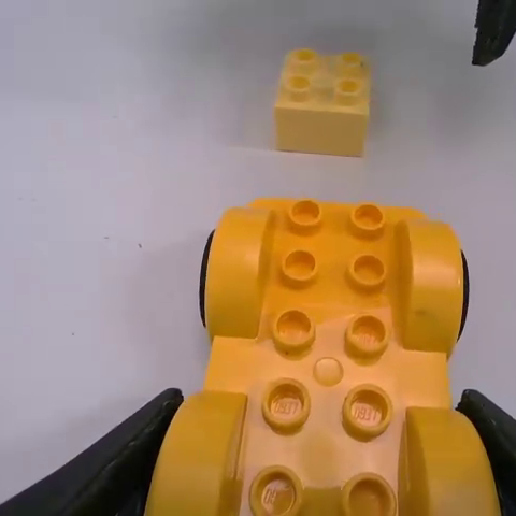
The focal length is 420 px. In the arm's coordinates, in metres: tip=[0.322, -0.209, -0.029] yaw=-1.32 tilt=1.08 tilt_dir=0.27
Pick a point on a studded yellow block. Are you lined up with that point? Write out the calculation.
Studded yellow block: at (321, 104)
Going straight down, the gripper lands at: (317, 414)
Error right in the image ≈ 0.003 m
Error up in the image ≈ 0.097 m
Image right, in the arm's axes = (cos(yaw), sin(yaw)) = (cos(-1.32), sin(-1.32)) = (0.248, -0.969)
Image up, in the arm's axes = (-sin(yaw), cos(yaw)) = (0.969, 0.248)
Move = error right × image right + error up × image up = 0.003 × (0.248, -0.969) + 0.097 × (0.969, 0.248) = (0.095, 0.021) m
Goal = tip + move = (0.322, -0.209) + (0.095, 0.021) = (0.417, -0.188) m
Distance to move = √(0.095² + 0.021²) = 0.097 m
Lined up (within 0.02 m)? 0.097 ≥ 0.02, so no
